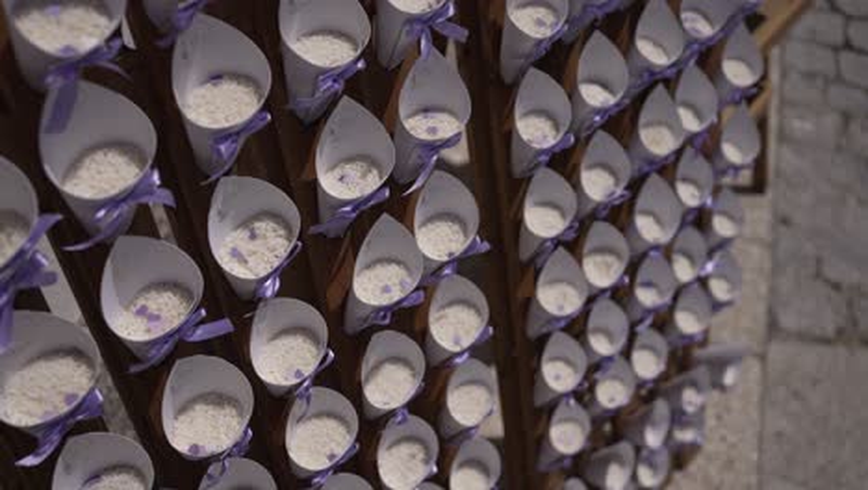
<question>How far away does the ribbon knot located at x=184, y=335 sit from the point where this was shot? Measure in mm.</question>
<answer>1099mm</answer>
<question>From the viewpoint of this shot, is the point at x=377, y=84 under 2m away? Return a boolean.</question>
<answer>true</answer>
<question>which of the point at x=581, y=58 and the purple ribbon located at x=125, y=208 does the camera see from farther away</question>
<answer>the point at x=581, y=58</answer>
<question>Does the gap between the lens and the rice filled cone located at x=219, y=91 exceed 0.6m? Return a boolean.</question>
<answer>true</answer>
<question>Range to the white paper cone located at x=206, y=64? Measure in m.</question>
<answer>1.062m</answer>
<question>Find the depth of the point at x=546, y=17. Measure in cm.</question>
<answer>128.3cm</answer>
